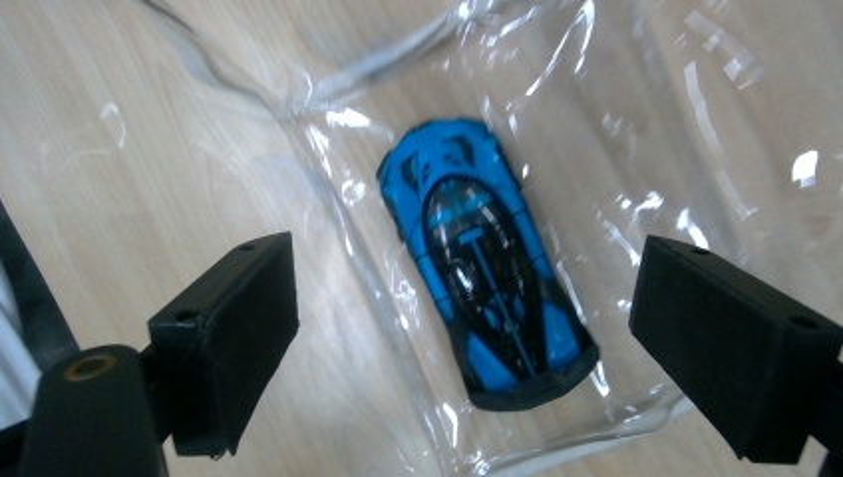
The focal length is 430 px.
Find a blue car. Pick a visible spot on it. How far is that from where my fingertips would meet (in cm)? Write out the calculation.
Where the fingertips would meet: pixel (454, 263), depth: about 11.2 cm
Blue car: pixel (525, 350), depth: about 21.4 cm
Forward = object depth - fingertip depth = 21.4 - 11.2 = 10.2 cm
Right of the fingertips: about 4.3 cm
Down from the fingertips: about 4.9 cm
Distance = sqrt(forward^2 + right^2 + down^2) = sqrt(10.2^2 + 4.3^2 + 4.9^2) = 12.1 cm
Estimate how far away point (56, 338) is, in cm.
26.1
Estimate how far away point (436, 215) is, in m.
0.218
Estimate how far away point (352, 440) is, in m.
0.253
